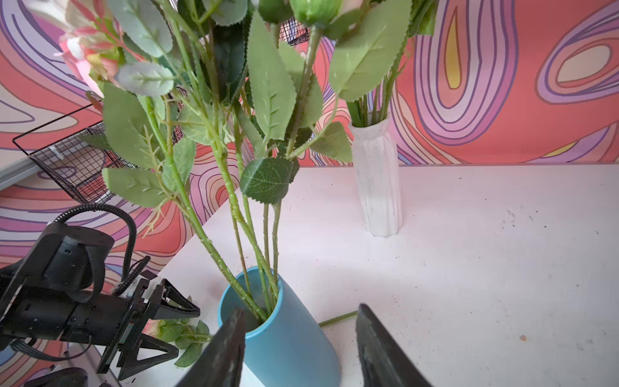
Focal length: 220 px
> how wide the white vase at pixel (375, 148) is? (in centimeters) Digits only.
7.6
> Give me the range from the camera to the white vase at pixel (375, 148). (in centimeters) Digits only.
37.3
